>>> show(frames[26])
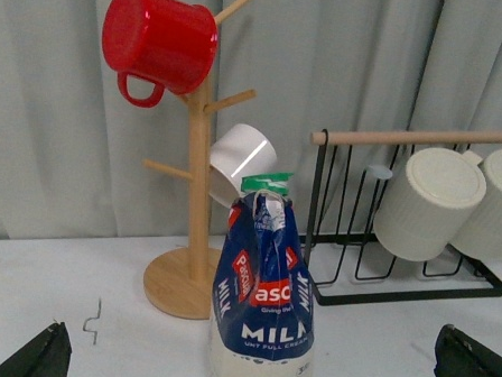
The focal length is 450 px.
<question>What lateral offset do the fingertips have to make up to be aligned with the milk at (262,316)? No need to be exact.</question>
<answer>Best guess: 3 centimeters right.</answer>
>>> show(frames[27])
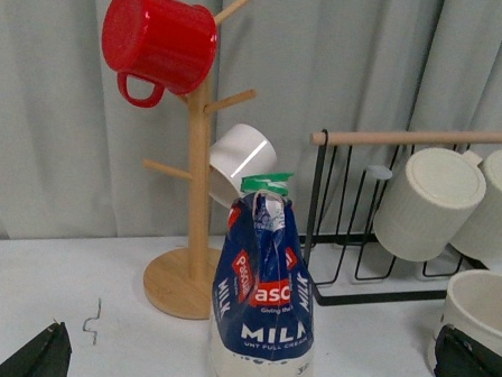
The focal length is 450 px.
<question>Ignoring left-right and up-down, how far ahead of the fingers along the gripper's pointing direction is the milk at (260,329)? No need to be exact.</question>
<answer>That'd be 13 centimeters.</answer>
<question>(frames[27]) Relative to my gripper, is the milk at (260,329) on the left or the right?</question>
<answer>right</answer>
